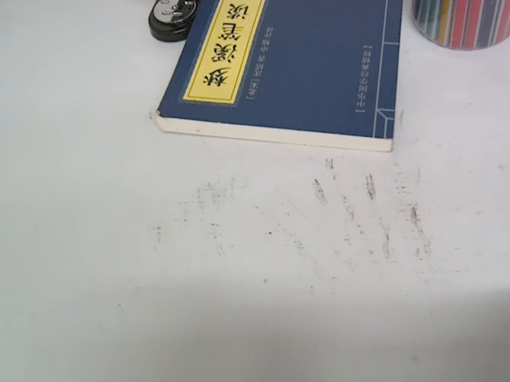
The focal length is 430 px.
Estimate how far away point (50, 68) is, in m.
0.284
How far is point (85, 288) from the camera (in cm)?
20.4
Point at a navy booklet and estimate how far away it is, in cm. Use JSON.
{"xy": [286, 72], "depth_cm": 24.6}
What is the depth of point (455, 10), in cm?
23.3
